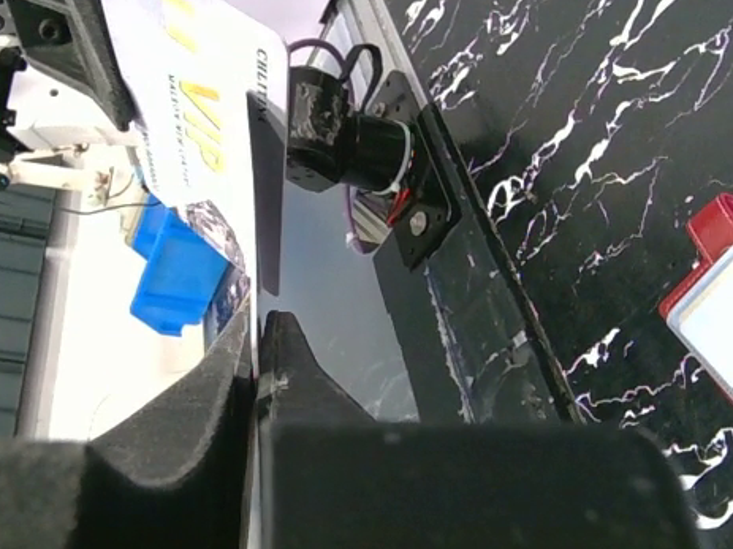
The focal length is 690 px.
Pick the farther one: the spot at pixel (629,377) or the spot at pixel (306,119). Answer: the spot at pixel (306,119)
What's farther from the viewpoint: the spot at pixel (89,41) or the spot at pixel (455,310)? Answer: the spot at pixel (455,310)
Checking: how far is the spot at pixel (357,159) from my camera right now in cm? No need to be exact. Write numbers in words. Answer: fifty-five centimetres
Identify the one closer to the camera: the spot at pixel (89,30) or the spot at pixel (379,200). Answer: the spot at pixel (89,30)
